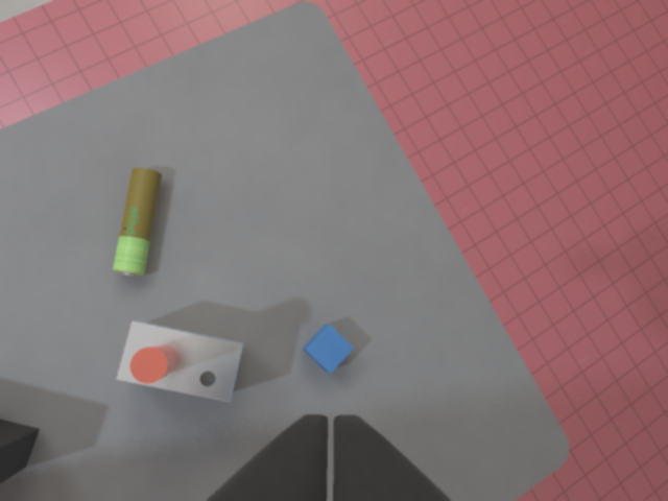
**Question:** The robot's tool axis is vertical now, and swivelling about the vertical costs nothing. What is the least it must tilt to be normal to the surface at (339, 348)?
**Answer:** 0°.

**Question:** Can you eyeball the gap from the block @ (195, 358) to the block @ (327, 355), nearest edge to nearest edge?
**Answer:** 3.8 cm.

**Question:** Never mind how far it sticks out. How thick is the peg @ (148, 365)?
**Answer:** 1.6 cm.

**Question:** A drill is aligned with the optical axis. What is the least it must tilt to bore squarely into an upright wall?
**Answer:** 77°.

